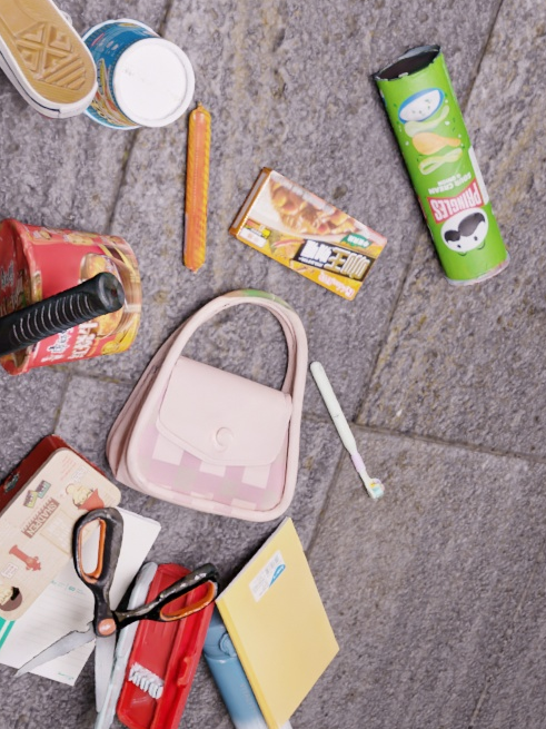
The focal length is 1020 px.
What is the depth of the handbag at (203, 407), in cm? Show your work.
Opposite edges: (242, 289), (242, 520)
True size parallel to the image plane ~ 23.6 cm
Size in pixels = 520 - 289 = 231 px
Distance = focal length * true size / size in pixels = 1020 * 23.6 / 231 = 104.2 cm
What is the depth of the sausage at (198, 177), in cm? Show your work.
Opposite edges: (201, 103), (193, 271)
True size parallel to the image plane ~ 16.2 cm
Size in pixels = sqrt((201 - 193)**2 + (271 - 103)**2) = 168 px
Distance = focal length * true size / size in pixels = 1020 * 16.2 / 168 = 98.4 cm
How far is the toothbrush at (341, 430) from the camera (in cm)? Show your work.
Opposite edges: (311, 362), (379, 498)
True size parallel to the image plane ~ 17.0 cm
Size in pixels = sqrt((379 - 311)**2 + (498 - 362)**2) = 152 px
Distance = focal length * true size / size in pixels = 1020 * 17.0 / 152 = 114.1 cm
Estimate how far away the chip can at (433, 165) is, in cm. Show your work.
Opposite edges: (402, 53), (479, 282)
True size parallel to the image plane ~ 24.5 cm
Size in pixels = sqrt((479 - 402)**2 + (282 - 53)**2) = 242 px
Distance = focal length * true size / size in pixels = 1020 * 24.5 / 242 = 103.3 cm
